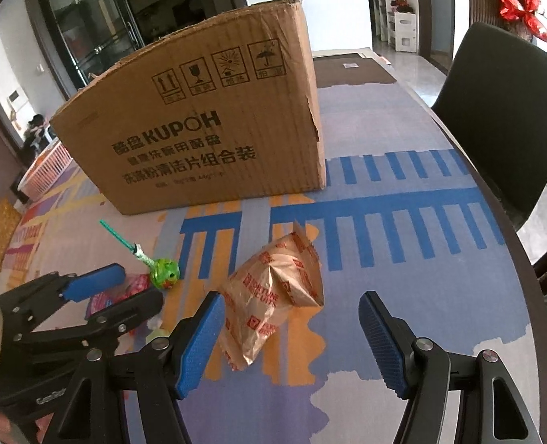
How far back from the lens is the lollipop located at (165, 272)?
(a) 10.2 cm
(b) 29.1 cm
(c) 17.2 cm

c

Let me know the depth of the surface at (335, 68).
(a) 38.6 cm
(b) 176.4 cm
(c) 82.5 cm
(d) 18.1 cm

a

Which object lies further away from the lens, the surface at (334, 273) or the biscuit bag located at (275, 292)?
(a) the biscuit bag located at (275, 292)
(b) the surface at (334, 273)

b

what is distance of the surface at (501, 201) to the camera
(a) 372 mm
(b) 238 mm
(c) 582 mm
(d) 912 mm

a

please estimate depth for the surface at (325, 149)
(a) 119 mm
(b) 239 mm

b

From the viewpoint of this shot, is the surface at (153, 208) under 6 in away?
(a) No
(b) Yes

a

